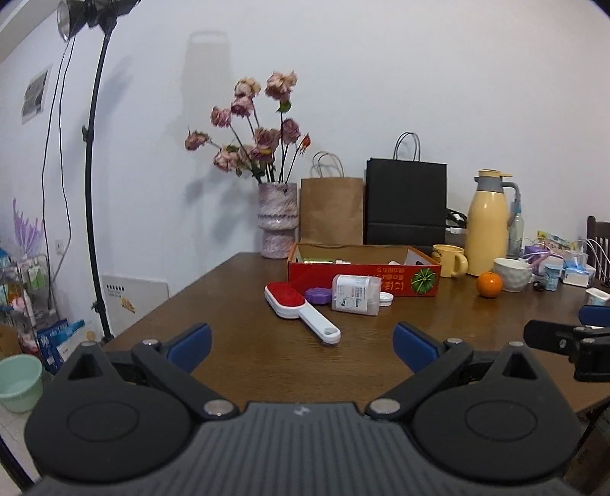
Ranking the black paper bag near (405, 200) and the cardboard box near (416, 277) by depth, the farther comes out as the black paper bag.
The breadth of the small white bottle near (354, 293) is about 0.083 m.
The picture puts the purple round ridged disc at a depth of 0.529 m.
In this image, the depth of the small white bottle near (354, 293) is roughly 0.480 m.
